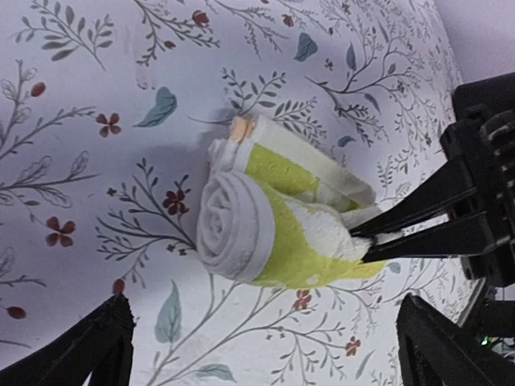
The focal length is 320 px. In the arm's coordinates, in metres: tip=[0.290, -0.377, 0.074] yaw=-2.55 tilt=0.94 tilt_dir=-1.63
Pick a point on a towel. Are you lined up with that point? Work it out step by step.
Towel: at (281, 207)
Going straight down, the gripper lands at: (178, 288)
Error right in the image: about 0.025 m
Error up in the image: about 0.039 m
Image right, in the arm's axes = (cos(yaw), sin(yaw)) = (cos(-2.55), sin(-2.55)) = (-0.830, -0.558)
Image up, in the arm's axes = (-sin(yaw), cos(yaw)) = (0.558, -0.830)
Move = error right * image right + error up * image up = 0.025 * (-0.830, -0.558) + 0.039 * (0.558, -0.830) = (0.001, -0.046) m
New position = tip + move = (0.290, -0.377) + (0.001, -0.046) = (0.291, -0.423) m
Distance to move = sqrt(0.001^2 + (-0.046)^2) = 0.046 m
Lined up (within 0.02 m)? 0.046 >= 0.02, so no
